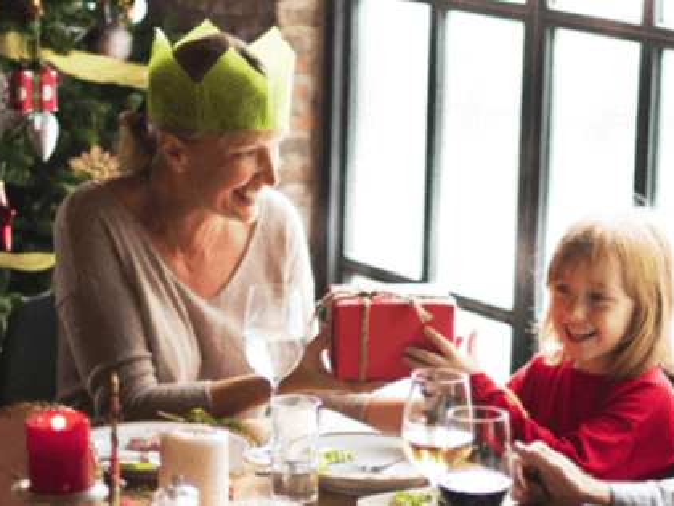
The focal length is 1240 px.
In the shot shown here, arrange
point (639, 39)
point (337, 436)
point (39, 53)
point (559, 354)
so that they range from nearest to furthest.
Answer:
point (337, 436) < point (559, 354) < point (639, 39) < point (39, 53)

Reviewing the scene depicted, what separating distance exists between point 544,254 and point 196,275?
4.33 ft

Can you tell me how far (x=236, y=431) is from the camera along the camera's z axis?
1.91 metres

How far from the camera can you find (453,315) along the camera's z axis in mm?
2087

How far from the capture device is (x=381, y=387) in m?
2.14

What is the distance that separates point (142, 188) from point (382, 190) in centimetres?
186

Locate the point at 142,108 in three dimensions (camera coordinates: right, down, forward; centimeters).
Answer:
(-40, -30, 256)

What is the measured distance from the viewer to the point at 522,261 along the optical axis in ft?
11.4

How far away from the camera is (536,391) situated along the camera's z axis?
2.34 meters

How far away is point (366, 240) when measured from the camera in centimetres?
432

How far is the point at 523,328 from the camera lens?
139 inches

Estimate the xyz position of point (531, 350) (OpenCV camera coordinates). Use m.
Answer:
(0.55, 0.28, 3.51)

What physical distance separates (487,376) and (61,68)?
81.1 inches

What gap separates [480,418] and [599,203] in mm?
1933

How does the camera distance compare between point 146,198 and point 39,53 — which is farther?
point 39,53

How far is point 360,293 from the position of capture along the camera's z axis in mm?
2084

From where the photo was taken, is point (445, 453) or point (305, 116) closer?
point (445, 453)

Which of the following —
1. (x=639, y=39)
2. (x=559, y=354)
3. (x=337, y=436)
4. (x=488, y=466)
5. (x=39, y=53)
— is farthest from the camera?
(x=39, y=53)

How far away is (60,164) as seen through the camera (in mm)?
3799

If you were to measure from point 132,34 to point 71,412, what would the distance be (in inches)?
111

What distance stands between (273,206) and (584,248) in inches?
27.5

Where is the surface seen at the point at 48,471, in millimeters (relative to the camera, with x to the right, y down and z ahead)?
(-272, 206, 1171)

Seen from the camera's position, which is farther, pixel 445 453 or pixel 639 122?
pixel 639 122
